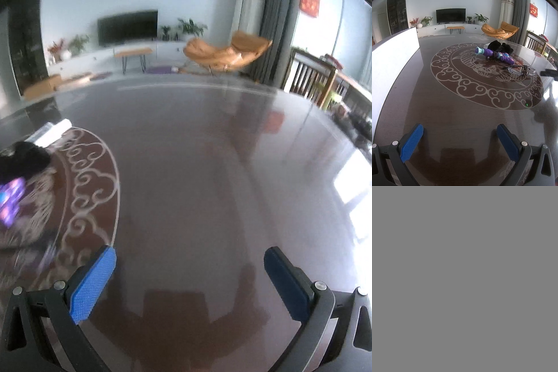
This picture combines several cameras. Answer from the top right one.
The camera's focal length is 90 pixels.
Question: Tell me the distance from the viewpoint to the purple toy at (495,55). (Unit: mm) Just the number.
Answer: 229

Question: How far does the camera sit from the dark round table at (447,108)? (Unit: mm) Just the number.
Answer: 130

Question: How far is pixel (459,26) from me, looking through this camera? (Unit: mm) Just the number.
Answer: 2089

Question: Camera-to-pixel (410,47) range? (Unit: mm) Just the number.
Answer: 226

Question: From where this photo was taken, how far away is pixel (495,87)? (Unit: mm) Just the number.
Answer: 167

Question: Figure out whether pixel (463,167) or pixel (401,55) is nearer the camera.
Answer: pixel (463,167)

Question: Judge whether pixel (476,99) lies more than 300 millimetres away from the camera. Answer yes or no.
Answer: no

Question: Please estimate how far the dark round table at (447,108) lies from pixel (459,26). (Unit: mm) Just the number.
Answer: 2823

